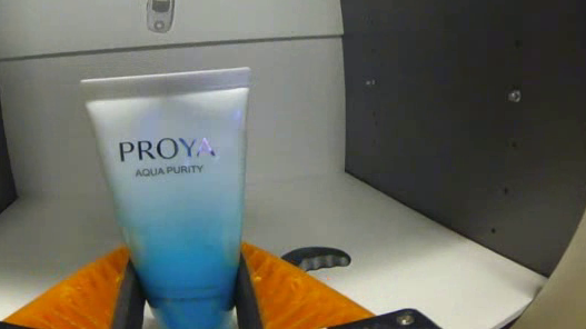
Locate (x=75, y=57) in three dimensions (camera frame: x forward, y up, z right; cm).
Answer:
(25.4, 10.0, -18.2)

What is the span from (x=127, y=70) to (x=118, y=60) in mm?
13

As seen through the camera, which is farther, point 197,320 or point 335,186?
point 335,186

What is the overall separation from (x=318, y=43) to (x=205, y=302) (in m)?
0.28

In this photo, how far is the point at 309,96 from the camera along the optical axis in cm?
33.9

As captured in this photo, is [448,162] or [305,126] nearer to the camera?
[448,162]

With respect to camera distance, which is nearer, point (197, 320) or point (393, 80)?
point (197, 320)

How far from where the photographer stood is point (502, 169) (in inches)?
7.47

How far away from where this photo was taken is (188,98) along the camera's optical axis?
8.7 cm

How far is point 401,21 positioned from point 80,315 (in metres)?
0.28

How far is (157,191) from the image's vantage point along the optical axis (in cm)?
9.5

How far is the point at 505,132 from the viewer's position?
183 mm

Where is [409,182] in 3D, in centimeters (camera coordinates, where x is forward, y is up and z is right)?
(28.4, -2.0, 9.4)

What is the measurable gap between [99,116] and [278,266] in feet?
0.29

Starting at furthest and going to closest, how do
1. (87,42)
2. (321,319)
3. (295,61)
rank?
(295,61), (87,42), (321,319)

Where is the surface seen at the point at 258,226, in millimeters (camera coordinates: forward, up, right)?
(282, -55, -25)

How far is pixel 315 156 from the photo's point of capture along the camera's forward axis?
1.199 ft

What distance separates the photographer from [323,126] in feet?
1.17

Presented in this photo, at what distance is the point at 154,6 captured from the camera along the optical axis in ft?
0.87

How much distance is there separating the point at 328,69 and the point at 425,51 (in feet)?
0.40

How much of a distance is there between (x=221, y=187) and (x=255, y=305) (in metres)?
0.04

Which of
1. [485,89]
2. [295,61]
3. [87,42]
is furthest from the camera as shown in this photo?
[295,61]

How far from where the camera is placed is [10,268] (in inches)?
7.15
